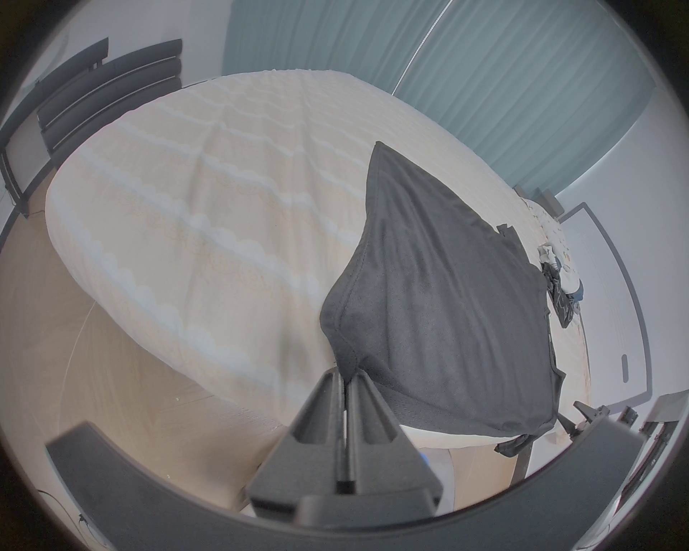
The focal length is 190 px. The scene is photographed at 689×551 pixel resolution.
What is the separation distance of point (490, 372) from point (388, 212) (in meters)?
0.242

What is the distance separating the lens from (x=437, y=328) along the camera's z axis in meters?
0.173

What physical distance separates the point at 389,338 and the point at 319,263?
0.088 m

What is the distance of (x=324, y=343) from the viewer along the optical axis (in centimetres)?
13.5

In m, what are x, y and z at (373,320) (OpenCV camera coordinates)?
(0.025, 0.037, 0.152)

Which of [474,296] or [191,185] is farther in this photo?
[474,296]

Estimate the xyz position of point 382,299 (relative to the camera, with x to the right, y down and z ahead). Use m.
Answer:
(0.034, 0.021, 0.163)

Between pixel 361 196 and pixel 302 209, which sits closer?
pixel 302 209

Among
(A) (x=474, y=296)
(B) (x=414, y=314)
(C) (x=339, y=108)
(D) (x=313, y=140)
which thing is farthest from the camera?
(C) (x=339, y=108)

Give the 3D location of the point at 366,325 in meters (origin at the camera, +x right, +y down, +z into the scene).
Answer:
(0.018, 0.041, 0.148)

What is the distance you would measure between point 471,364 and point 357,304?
0.154 m

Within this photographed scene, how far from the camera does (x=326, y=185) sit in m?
0.213

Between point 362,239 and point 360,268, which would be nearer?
point 360,268

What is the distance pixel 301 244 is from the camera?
0.163 m

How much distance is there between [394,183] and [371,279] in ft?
0.589

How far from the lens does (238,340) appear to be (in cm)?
11.6

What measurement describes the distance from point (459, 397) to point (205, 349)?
0.233 meters

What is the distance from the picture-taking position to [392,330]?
155 mm

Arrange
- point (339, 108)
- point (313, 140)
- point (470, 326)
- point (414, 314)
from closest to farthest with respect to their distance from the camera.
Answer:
point (414, 314) < point (470, 326) < point (313, 140) < point (339, 108)

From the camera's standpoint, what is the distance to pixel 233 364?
0.364 ft

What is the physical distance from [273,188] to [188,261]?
0.364 ft

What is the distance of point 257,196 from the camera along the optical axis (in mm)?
167

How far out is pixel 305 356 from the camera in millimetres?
127
